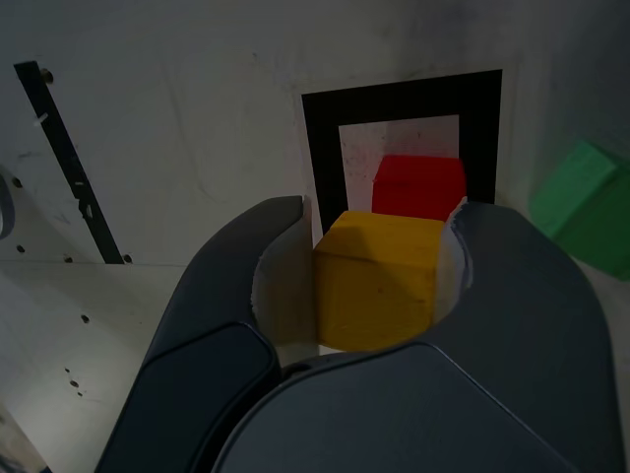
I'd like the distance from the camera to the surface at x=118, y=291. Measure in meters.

Approx. 0.324 m

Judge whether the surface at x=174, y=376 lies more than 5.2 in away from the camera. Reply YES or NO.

NO

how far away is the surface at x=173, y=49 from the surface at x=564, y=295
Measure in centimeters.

Approx. 22.1 cm

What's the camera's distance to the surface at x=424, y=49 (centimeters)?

Approx. 17.9 cm

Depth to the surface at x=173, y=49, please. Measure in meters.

Approx. 0.213 m

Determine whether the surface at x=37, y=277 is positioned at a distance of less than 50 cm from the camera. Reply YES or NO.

YES

